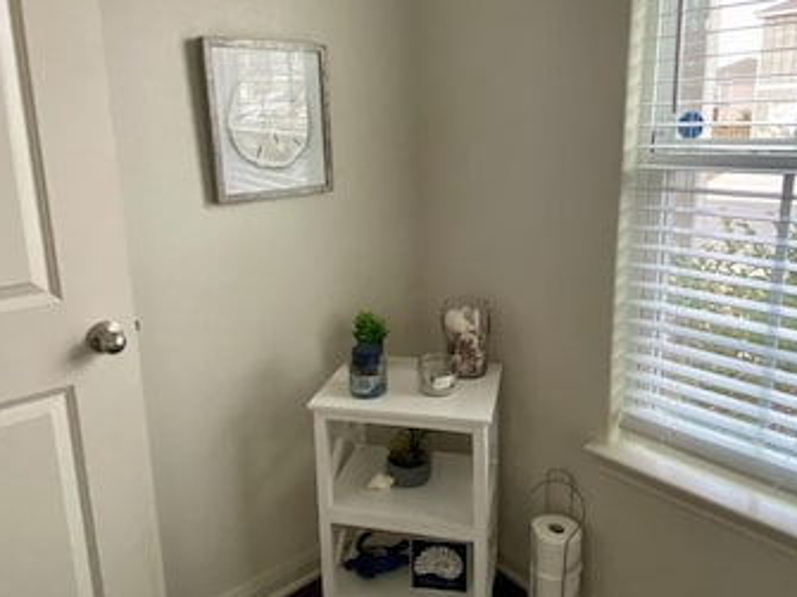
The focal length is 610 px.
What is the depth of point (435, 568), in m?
1.630
